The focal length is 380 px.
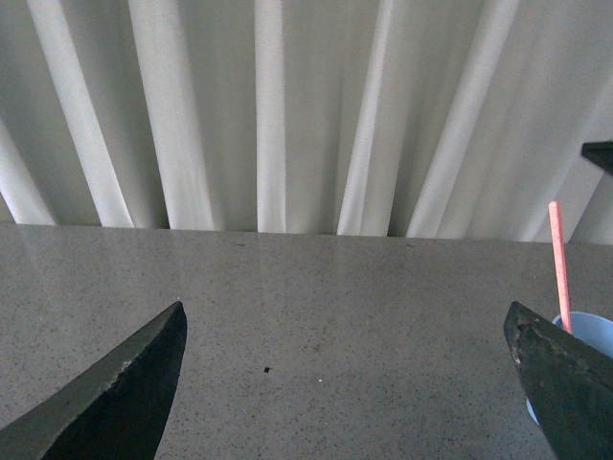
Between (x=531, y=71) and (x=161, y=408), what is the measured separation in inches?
23.25

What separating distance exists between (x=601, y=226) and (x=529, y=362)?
0.700 m

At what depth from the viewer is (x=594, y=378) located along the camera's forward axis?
7.1 centimetres

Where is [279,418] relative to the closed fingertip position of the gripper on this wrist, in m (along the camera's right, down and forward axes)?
(-0.034, 0.154, 0.264)

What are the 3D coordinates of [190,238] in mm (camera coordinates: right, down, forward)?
(-193, 4, 637)

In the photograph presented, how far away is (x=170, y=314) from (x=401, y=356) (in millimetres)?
387

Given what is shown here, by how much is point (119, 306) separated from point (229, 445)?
25.0 cm

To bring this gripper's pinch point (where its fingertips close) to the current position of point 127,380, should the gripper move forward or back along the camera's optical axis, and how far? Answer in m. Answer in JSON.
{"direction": "back", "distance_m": 0.031}

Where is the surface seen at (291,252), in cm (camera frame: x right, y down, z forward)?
(-2.2, 2.7, 60.5)

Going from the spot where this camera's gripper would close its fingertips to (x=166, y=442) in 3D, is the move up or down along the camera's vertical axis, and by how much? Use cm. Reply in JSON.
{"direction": "down", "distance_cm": 16.7}

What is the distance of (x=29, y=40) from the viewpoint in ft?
1.681

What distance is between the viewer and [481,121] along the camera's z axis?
1.738ft

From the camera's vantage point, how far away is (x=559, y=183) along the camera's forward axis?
1.895 ft

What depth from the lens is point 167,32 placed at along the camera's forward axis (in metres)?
0.464

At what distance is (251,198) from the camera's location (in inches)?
25.35

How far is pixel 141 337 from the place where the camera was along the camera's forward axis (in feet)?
0.269

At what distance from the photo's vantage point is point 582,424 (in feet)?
0.244

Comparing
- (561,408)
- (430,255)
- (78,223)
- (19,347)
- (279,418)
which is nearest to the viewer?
(561,408)

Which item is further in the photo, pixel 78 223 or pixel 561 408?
pixel 78 223

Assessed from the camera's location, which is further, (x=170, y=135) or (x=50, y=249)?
(x=50, y=249)

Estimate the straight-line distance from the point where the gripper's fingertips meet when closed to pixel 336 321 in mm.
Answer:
387

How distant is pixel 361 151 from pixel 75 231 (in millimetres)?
501

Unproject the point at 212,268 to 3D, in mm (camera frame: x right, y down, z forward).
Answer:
(-139, 49, 568)

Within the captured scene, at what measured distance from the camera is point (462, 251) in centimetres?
61.4

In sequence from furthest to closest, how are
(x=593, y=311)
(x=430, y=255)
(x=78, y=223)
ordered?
(x=78, y=223) > (x=430, y=255) > (x=593, y=311)

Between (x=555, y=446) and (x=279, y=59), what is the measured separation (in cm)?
48.2

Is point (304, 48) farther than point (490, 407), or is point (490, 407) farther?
point (304, 48)
